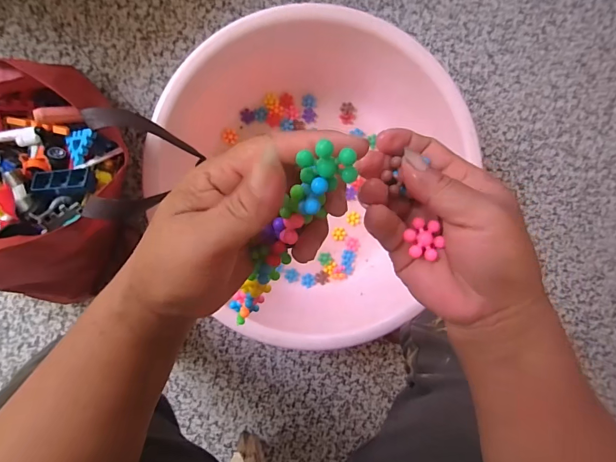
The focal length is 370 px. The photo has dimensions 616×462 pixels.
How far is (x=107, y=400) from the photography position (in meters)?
0.199

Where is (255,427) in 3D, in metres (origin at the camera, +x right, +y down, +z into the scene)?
(-0.102, 0.383, 0.713)

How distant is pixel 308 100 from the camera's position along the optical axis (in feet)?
2.285

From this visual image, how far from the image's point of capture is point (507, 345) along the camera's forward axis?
0.220 meters

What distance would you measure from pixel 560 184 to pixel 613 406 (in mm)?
503

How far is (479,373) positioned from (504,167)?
2.046 ft

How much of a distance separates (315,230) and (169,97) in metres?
0.411

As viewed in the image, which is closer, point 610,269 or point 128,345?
point 128,345

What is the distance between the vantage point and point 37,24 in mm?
654

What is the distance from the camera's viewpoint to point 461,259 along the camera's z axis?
0.209 meters

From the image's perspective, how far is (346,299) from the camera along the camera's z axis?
713 millimetres

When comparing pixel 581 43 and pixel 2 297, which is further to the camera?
pixel 581 43

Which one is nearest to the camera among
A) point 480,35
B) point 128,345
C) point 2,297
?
point 128,345

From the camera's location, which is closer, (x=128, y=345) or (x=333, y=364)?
(x=128, y=345)

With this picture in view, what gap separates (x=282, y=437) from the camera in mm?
724

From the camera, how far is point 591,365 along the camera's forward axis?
810 mm

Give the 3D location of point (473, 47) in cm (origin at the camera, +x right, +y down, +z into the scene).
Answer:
(32.7, -36.1, 75.7)

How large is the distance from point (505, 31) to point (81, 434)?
925mm

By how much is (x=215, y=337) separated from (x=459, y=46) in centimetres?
73.9

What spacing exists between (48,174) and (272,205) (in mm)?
414

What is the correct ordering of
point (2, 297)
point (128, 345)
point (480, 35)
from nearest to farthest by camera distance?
point (128, 345) < point (2, 297) < point (480, 35)

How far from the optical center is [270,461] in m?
0.721

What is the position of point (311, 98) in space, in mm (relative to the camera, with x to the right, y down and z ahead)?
(5, -243, 694)
